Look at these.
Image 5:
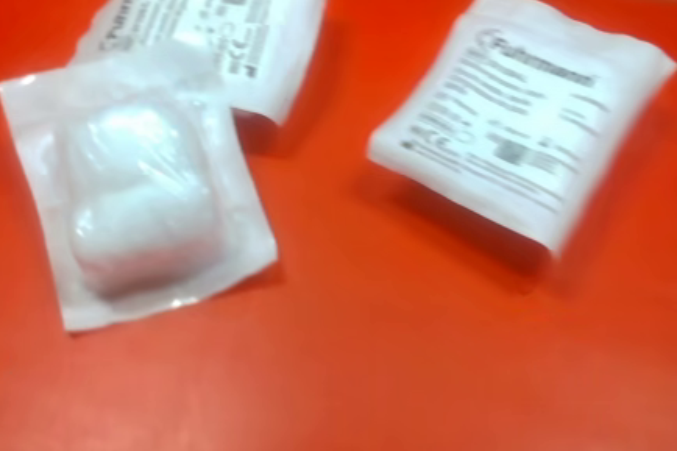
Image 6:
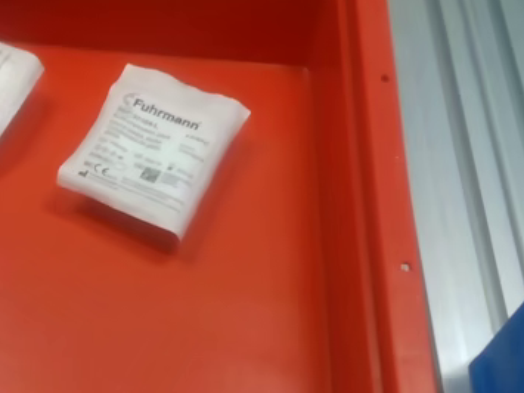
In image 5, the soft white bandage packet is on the right.
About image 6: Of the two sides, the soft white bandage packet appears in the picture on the left.
